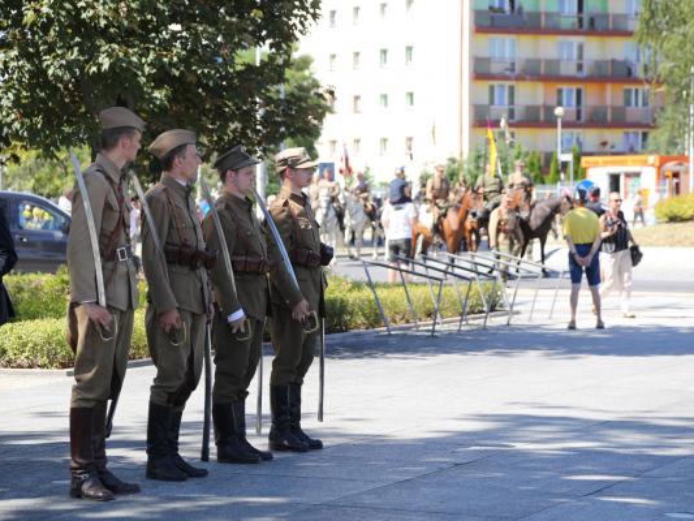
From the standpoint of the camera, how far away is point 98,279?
348 inches

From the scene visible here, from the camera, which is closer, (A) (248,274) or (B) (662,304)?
(A) (248,274)

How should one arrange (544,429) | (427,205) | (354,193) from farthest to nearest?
(354,193) → (427,205) → (544,429)

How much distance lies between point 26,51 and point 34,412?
16.6 feet

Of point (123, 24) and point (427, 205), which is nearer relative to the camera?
point (123, 24)

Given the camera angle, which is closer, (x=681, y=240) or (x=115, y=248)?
(x=115, y=248)

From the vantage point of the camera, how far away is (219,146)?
19401mm

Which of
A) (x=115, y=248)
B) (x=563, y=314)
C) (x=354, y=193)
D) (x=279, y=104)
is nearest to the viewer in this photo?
(x=115, y=248)

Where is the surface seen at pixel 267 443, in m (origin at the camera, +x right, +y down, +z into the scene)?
(-0.53, 1.23, 11.20)

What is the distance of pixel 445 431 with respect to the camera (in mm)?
11668

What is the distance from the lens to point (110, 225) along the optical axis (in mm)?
9063

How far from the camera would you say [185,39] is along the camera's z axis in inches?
678

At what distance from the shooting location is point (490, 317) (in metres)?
23.2

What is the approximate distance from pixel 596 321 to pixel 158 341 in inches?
517

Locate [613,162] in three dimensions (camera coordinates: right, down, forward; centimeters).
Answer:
(1225, -451, 7655)

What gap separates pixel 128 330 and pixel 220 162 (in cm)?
161

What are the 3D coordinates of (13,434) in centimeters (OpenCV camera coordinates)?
(-233, 121, 1168)

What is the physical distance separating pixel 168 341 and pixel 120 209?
846mm

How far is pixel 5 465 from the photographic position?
10.2 meters

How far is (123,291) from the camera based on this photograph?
904 cm

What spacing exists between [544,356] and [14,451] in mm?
7981

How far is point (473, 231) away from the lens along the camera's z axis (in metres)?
38.2

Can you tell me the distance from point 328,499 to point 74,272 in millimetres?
1811
